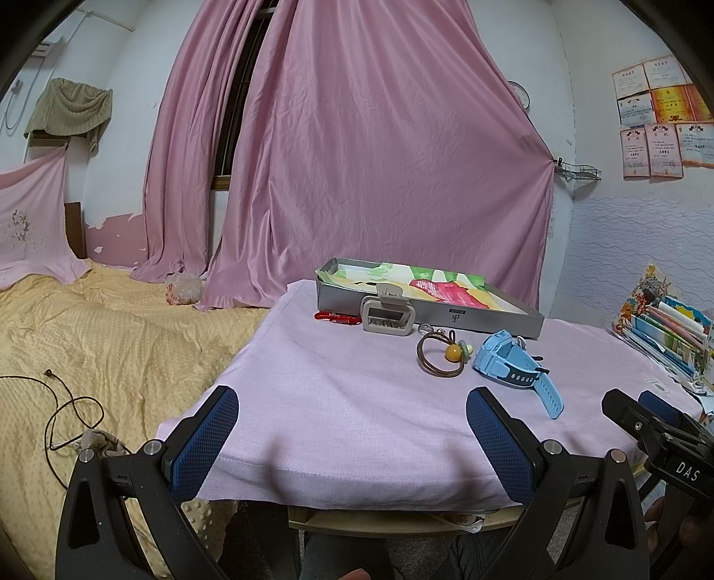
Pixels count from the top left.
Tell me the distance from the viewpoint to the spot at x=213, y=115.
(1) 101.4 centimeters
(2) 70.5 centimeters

(1)

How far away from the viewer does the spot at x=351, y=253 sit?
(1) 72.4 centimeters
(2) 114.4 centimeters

(2)

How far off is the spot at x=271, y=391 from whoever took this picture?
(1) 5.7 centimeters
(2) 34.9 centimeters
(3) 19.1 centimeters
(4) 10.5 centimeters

(3)

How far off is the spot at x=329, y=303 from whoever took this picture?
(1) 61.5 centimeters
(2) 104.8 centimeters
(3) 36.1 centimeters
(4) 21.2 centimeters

(3)

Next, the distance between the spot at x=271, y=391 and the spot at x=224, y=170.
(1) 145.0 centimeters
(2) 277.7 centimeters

(1)

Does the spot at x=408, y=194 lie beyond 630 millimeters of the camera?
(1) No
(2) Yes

(2)

